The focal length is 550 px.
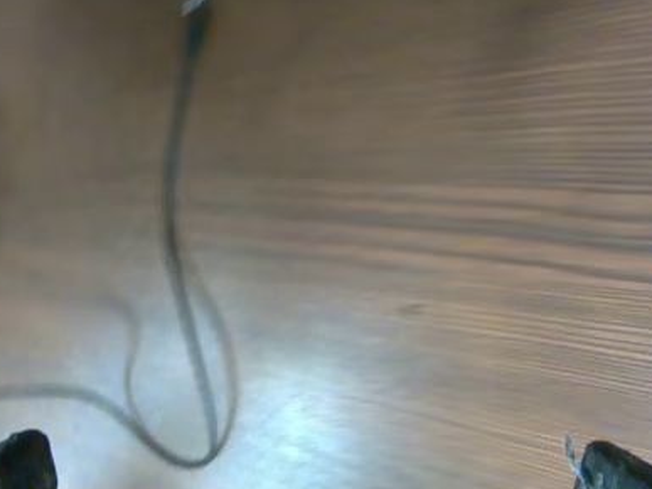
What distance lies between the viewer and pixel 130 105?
0.31 metres

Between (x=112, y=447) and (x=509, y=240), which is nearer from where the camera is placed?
(x=509, y=240)

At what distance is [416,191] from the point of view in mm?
219

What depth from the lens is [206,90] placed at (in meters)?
0.27

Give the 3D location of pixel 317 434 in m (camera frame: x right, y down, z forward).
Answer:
(-0.004, 0.100, 0.284)

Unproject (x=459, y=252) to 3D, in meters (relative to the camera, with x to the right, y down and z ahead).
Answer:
(0.052, 0.003, 0.215)

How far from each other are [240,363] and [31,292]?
9.11 inches

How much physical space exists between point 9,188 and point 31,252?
5.1 centimetres

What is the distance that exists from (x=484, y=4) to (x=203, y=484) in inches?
12.84

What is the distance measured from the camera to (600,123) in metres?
0.18

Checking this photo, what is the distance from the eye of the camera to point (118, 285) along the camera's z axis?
0.36 metres

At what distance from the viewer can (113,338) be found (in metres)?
0.38

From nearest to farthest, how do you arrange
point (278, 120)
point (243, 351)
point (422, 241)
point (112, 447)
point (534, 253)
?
point (534, 253)
point (422, 241)
point (278, 120)
point (243, 351)
point (112, 447)

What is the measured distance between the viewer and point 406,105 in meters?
0.21

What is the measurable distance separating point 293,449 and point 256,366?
0.05 metres

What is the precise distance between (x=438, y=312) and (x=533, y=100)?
0.09 metres

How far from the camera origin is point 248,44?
25.0 cm

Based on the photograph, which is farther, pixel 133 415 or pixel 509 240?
pixel 133 415

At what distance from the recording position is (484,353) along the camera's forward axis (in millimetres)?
219

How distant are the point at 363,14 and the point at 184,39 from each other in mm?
103

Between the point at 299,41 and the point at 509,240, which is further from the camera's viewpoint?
the point at 299,41

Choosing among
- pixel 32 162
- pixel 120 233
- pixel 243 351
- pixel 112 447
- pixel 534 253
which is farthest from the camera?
pixel 112 447

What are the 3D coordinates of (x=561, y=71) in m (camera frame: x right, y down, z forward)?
(0.076, -0.056, 0.179)
